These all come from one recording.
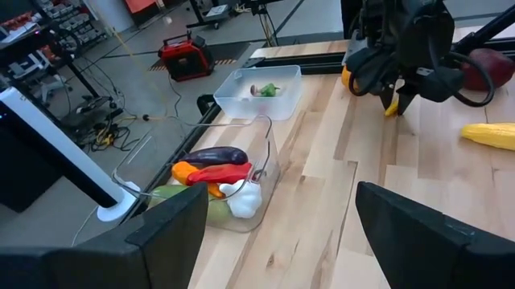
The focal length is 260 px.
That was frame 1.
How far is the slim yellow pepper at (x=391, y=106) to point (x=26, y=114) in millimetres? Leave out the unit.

1634

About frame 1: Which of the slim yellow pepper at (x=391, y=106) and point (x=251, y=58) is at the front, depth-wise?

slim yellow pepper at (x=391, y=106)

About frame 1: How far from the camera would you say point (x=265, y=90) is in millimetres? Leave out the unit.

646

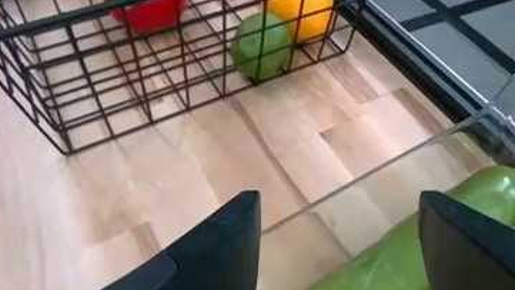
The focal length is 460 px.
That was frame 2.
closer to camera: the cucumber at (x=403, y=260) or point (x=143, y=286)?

point (x=143, y=286)

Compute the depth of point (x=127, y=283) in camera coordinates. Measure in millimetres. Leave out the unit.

67

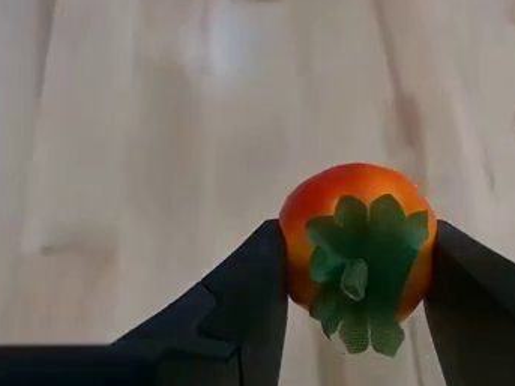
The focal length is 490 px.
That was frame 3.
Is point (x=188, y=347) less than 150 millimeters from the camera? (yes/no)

yes

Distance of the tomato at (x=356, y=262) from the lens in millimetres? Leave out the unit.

90

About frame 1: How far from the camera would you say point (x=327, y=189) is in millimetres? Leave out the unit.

419

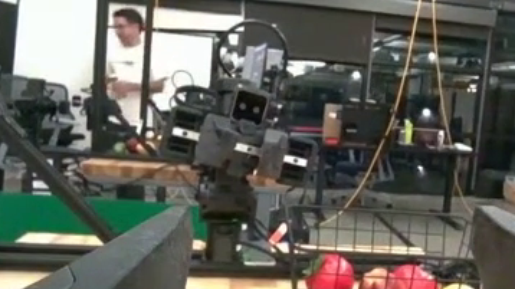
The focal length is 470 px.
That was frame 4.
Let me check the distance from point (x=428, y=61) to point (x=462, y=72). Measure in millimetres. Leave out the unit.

396

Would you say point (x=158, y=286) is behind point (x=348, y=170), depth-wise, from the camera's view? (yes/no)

no

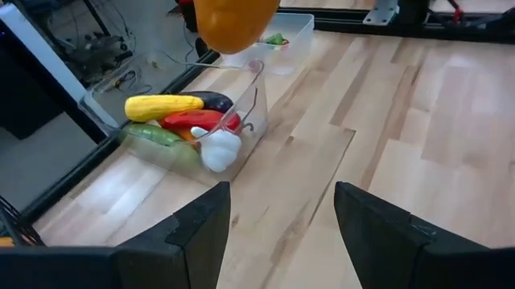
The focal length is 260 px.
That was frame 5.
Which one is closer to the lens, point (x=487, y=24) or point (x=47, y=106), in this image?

point (x=487, y=24)

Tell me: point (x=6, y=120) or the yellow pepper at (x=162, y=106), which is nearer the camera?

yellow pepper at (x=162, y=106)

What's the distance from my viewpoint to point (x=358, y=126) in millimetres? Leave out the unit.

387

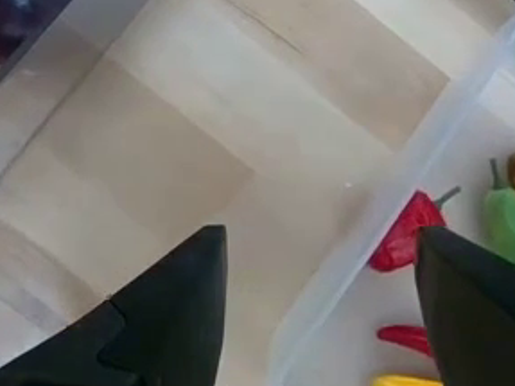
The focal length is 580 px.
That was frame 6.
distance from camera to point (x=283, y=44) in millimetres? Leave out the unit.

245

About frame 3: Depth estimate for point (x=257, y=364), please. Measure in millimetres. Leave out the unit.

70

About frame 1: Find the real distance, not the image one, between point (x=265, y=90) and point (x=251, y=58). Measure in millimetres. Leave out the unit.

259

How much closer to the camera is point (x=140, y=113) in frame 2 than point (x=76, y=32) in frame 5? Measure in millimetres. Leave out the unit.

2825

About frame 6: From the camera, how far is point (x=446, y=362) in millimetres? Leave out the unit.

102

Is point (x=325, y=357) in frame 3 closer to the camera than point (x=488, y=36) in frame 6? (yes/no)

yes

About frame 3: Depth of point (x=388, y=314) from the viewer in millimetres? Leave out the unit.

91

